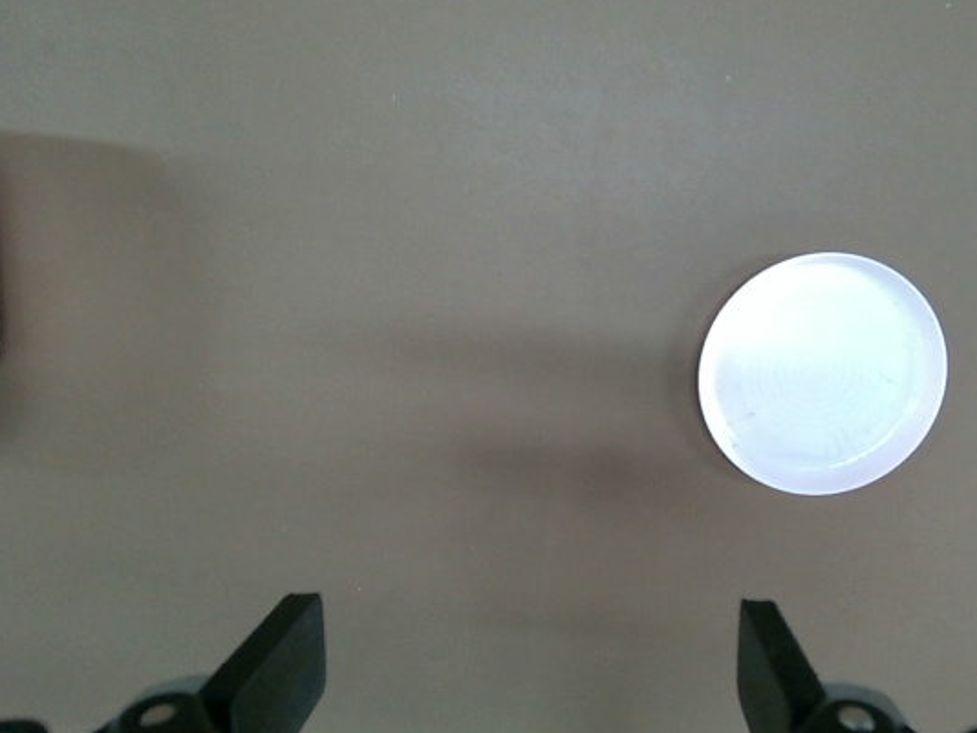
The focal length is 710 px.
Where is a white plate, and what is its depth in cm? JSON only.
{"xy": [822, 370], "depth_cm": 54.1}
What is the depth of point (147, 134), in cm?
51.9
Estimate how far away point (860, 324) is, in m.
0.534
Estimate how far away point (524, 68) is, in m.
0.508
